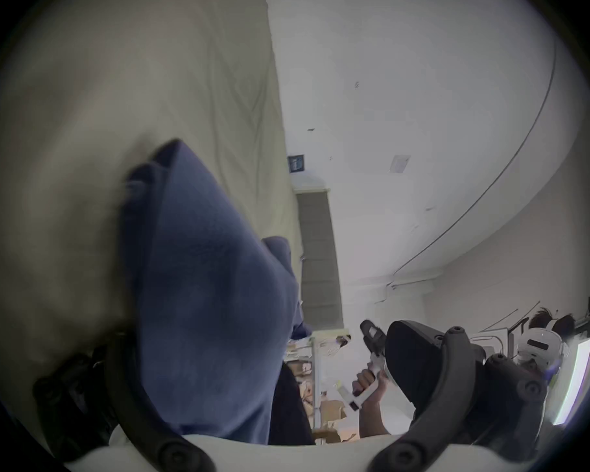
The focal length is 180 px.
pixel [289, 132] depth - 111.4cm
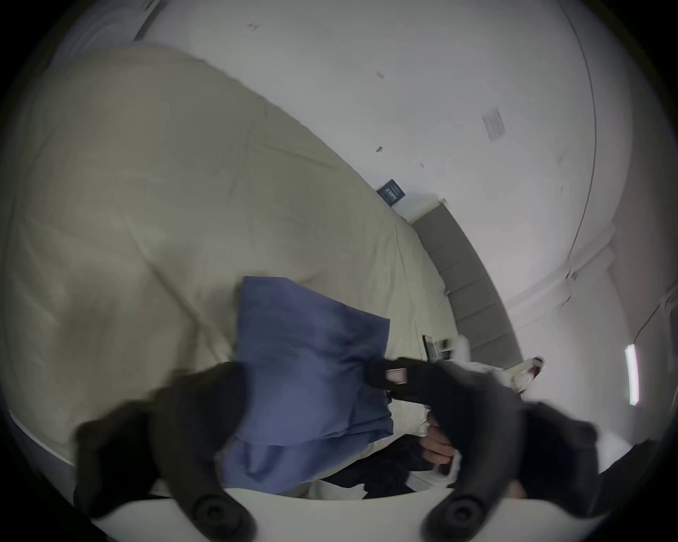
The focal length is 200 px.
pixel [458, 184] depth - 122.0cm
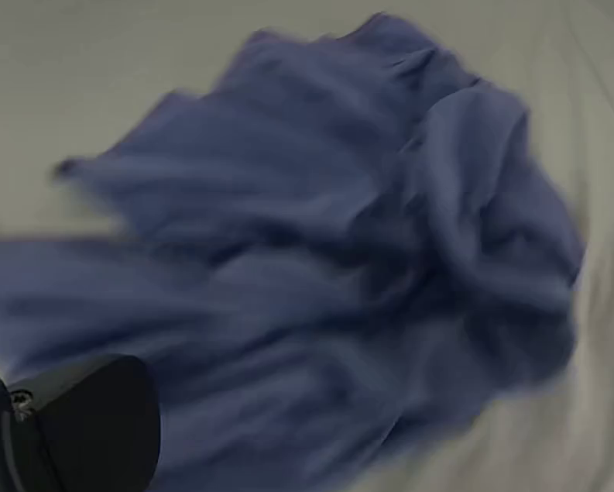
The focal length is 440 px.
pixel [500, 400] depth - 22.3cm
